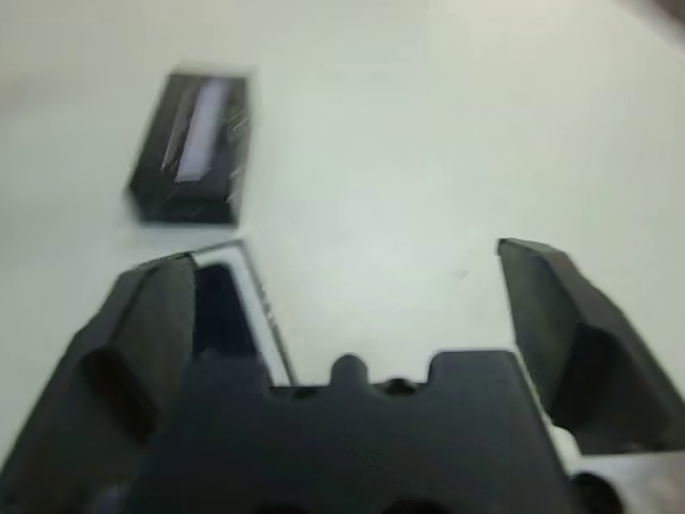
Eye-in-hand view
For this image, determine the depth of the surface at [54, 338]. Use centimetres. 18.0 centimetres
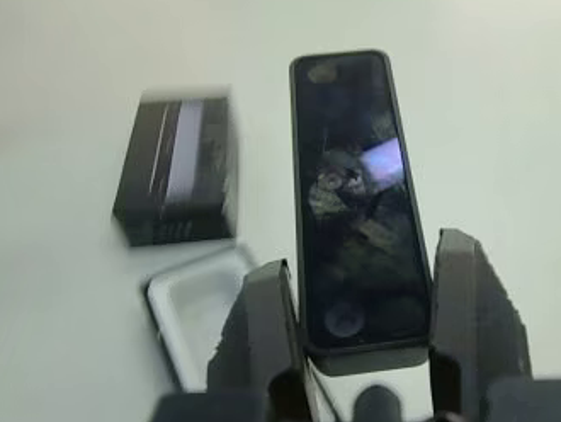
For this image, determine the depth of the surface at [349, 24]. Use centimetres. 47.5 centimetres
